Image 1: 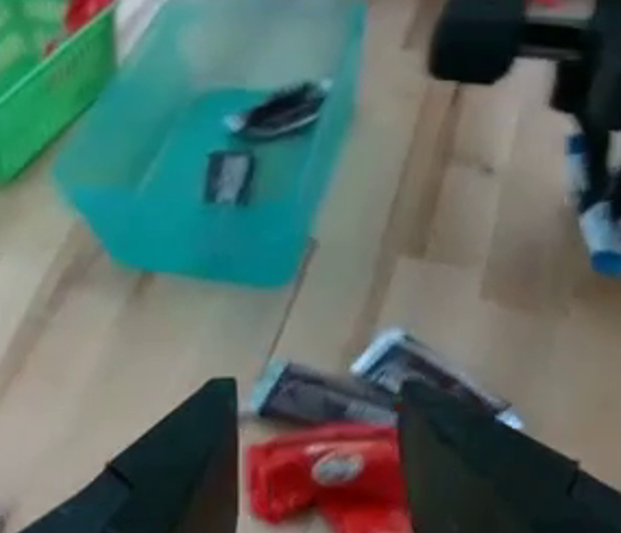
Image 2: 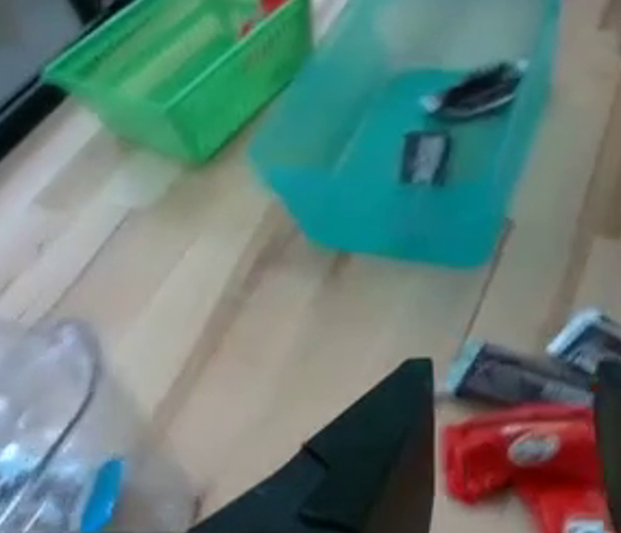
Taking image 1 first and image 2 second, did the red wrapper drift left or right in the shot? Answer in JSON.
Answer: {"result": "right"}
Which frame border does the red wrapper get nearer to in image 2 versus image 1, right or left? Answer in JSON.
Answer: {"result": "right"}
